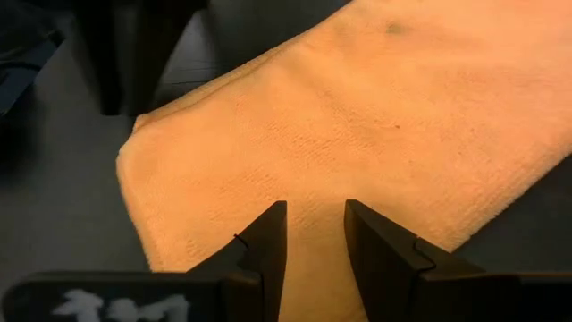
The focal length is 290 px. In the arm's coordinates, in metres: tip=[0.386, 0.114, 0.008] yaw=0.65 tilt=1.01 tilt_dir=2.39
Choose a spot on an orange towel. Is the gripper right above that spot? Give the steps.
Orange towel: at (399, 112)
Where the gripper would land: (321, 222)
Offset right in the image ≈ 0.040 m
Offset up in the image ≈ 0.050 m
Image right, in the arm's axes = (cos(yaw), sin(yaw)) = (cos(0.65), sin(0.65)) = (0.796, 0.605)
Image up, in the arm's axes = (-sin(yaw), cos(yaw)) = (-0.605, 0.796)
Move = offset right × image right + offset up × image up = 0.040 × (0.796, 0.605) + 0.050 × (-0.605, 0.796) = (0.002, 0.064) m
Target = tip + move = (0.386, 0.114) + (0.002, 0.064) = (0.388, 0.178) m
Length of the move = √(0.002² + 0.064²) = 0.064 m
Lined up (within 0.02 m)? 0.064 ≥ 0.02, so no
